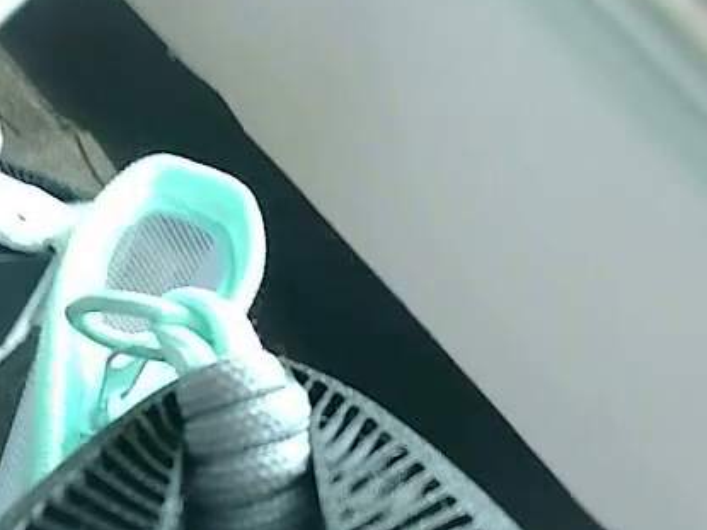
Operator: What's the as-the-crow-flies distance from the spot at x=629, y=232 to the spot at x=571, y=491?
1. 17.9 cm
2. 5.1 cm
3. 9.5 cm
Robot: 1.
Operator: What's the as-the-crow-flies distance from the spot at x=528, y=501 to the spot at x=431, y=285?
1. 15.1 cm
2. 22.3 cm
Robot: 1.
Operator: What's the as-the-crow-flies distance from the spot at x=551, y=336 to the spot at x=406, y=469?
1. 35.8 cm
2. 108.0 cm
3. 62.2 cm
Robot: 1.
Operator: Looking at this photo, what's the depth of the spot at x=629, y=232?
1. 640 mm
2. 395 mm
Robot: 2.
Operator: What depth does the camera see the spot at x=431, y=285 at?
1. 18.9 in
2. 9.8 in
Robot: 1.
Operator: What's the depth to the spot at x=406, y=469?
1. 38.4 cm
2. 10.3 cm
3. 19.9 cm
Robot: 2.
